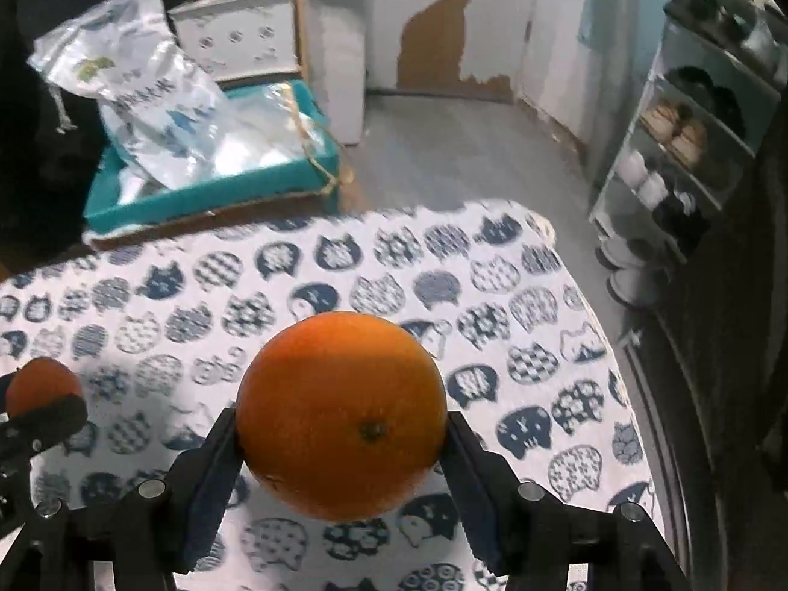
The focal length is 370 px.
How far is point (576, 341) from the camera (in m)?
0.25
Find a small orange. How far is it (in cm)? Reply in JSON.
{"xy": [341, 403], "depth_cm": 9.1}
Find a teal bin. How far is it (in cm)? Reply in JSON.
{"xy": [103, 212], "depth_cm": 39.7}
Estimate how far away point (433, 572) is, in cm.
18.8
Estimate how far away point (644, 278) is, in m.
0.72
